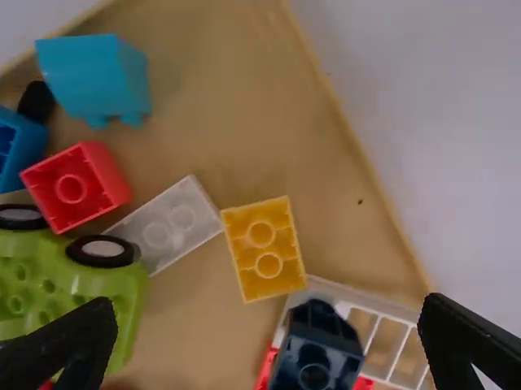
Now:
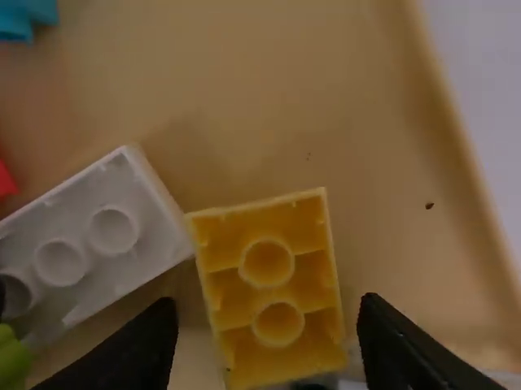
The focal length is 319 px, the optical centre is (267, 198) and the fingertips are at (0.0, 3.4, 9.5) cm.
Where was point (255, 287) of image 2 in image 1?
[255, 247]
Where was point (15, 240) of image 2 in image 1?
[133, 225]
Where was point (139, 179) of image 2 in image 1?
[195, 192]
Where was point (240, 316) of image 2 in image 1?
[249, 263]
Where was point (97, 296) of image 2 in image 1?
[174, 253]
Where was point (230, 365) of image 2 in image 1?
[245, 289]
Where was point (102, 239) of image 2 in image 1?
[177, 224]
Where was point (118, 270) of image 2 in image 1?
[185, 239]
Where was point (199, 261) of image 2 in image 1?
[226, 234]
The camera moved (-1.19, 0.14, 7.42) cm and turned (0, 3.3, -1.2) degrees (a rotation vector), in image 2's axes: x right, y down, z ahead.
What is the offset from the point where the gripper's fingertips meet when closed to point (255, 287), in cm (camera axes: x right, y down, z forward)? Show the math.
Match in image 1: (255, 247)
Lens distortion: small
Without the rotation = (255, 247) rotated by (0, -3.3, 1.2) degrees = (236, 247)
Disparity in y = 247 − 287 = -40 px
Pixels from centre = 247 − 198 = 49 px
Depth = (focal length × move down − pixels from centre × move ahead) ÷ disparity = (319 × 0.14 − 49 × 7.42) ÷ (-40) = (44.66 − 363.58) ÷ (-40) = -318.92 ÷ (-40) = 8.0 cm
Right of the camera = (x − centre x) × depth ÷ focal length = (255 − 267) × 8.0 ÷ 319 = -0.3 cm
Down from the camera = (y − centre y) × depth ÷ focal length = (287 − 198) × 8.0 ÷ 319 = 2.2 cm
From the fingertips = (right, down, depth) − fingertips = (-0.3, 2.2, 8.0) − (0.0, 3.4, 9.5) = (-0.3, -1.2, -1.5) cm
Would the fingertips close on that exact spot? maybe
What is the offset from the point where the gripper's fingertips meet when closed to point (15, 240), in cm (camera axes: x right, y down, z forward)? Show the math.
Match in image 1: (133, 225)
Lens distortion: small
Without the rotation = (133, 225) rotated by (0, -3.3, 1.2) degrees = (110, 223)
Disparity in x = 110 − 15 = 95 px
Pixels from centre = 110 − 267 = -157 px
Depth = (focal length × move right − pixels from centre × move ahead) ÷ disparity = (319 × (-1.19) − (-157) × 7.42) ÷ 95 = (-379.61 − (-1164.94)) ÷ 95 = 785.33 ÷ 95 = 8.3 cm
Right of the camera = (x − centre x) × depth ÷ focal length = (15 − 267) × 8.3 ÷ 319 = -6.6 cm
Down from the camera = (y − centre y) × depth ÷ focal length = (240 − 198) × 8.3 ÷ 319 = 1.1 cm
From the fingertips = (right, down, depth) − fingertips = (-6.6, 1.1, 8.3) − (0.0, 3.4, 9.5) = (-6.6, -2.3, -1.2) cm
Would the fingertips close on that exact spot? no
